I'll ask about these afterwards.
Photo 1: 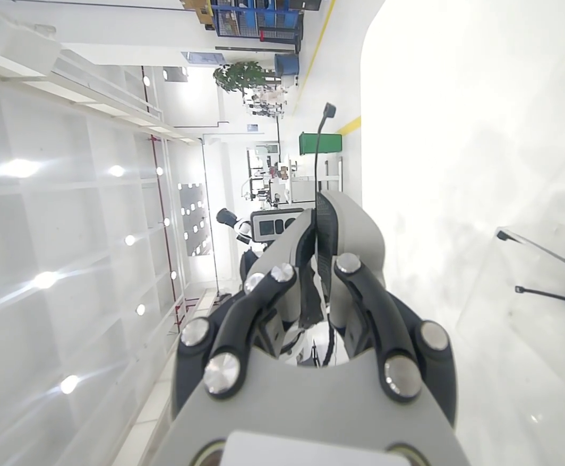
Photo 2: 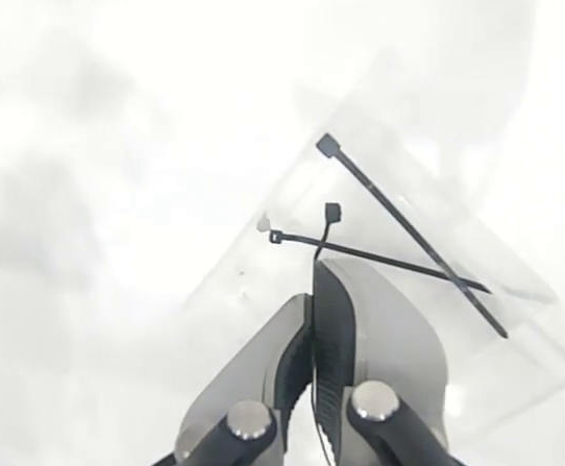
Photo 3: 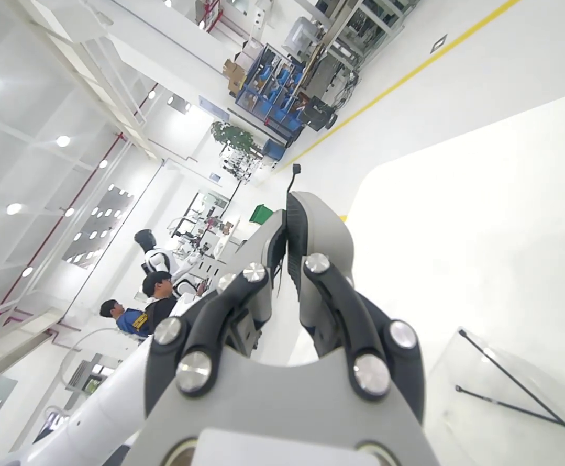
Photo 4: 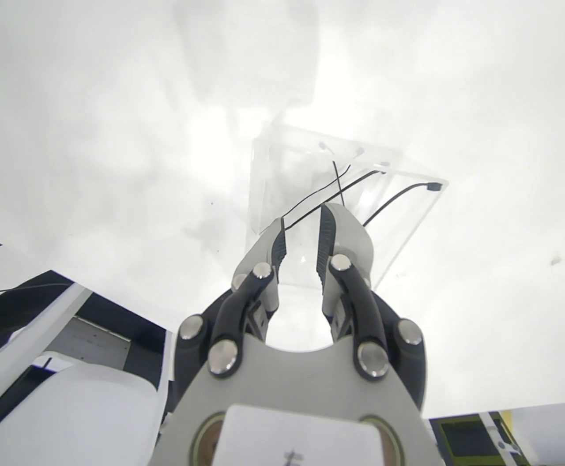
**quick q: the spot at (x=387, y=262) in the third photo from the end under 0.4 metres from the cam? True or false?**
True

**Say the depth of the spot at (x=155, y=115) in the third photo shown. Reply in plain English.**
Its depth is about 5.71 metres.

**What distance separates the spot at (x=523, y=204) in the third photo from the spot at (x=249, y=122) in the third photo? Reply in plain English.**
Estimated: 4.60 metres.

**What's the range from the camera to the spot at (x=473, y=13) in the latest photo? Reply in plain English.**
It's 0.09 metres away.

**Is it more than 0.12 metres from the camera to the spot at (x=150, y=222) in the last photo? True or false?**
True

